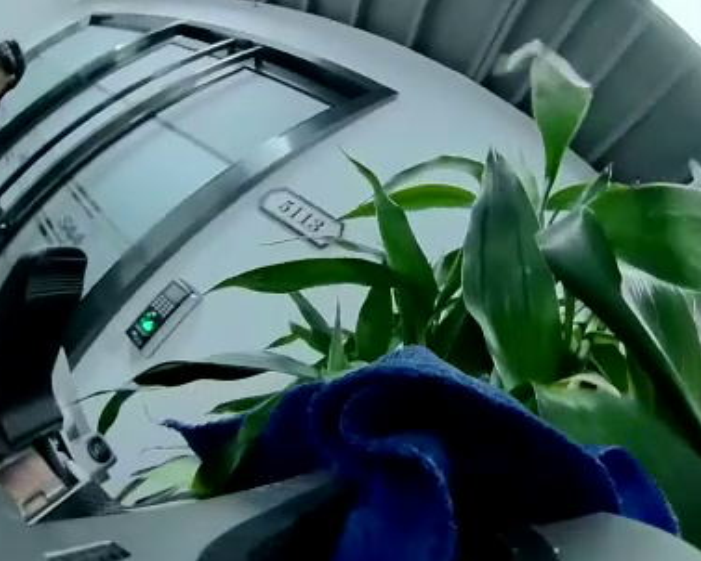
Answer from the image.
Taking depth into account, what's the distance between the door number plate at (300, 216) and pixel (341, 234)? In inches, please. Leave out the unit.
5.2
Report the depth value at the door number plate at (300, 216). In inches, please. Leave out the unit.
32.2
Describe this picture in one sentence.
A tilted view shows a leafy green plant with a dark blue cloth in front of it, next to a white wall with a glass door, a number plate and a keypad.
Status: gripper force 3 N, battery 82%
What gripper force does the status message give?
The gripper force is 3 N.
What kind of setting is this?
It looks like an indoor space beside a white wall and a dark-framed glass door.
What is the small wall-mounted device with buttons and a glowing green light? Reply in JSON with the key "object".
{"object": "door access keypad"}
